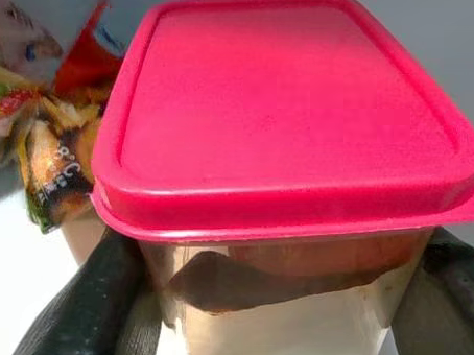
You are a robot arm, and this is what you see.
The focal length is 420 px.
[request] Measure the width of the pink-lidded container from the image. Report lengths in metres.
[reply] 0.063m
[request] what length is the pink-lidded container
Report lengths in metres.
[reply] 0.101m
